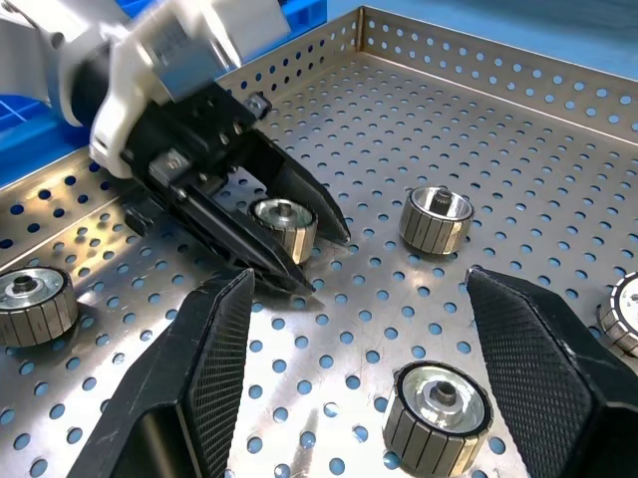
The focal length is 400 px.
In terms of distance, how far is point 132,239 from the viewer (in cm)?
22.7

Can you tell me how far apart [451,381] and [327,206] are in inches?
4.18

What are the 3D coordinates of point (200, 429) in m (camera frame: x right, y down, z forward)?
(-0.018, 0.030, 0.063)

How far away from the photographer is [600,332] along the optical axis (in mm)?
187

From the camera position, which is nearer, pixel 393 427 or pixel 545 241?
pixel 393 427

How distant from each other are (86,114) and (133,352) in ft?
0.371

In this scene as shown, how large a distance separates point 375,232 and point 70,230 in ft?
0.587

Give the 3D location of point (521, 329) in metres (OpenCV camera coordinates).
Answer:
(0.040, 0.017, 0.077)

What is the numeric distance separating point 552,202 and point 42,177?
295 mm

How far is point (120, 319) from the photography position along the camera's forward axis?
0.634 ft

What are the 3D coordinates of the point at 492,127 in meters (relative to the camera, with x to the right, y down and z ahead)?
(0.133, -0.085, 0.295)

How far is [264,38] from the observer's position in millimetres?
132

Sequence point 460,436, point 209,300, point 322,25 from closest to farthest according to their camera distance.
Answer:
point 209,300 → point 460,436 → point 322,25

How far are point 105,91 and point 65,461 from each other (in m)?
0.151

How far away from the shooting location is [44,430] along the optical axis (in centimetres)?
15.8

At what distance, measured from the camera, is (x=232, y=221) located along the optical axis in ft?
0.577

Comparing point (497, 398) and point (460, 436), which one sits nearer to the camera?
point (497, 398)

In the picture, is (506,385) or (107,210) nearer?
(506,385)

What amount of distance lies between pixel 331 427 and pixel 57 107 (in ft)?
0.624

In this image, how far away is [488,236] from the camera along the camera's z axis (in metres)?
0.226

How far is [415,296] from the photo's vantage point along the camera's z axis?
202 millimetres

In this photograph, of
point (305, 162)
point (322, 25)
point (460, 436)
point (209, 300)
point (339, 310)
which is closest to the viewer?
point (209, 300)

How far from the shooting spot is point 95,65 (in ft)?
0.552
